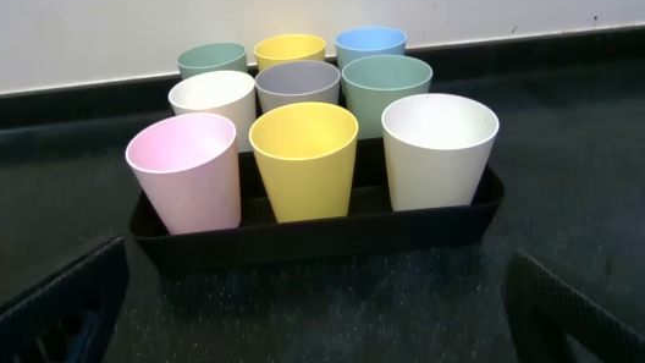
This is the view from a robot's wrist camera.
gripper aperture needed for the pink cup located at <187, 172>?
6.8 cm

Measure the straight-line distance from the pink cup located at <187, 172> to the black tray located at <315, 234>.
9.4 cm

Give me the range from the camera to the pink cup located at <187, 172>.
24.7 cm

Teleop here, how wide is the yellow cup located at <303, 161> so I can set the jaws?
6.3 cm

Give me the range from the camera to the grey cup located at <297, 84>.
37.9 cm

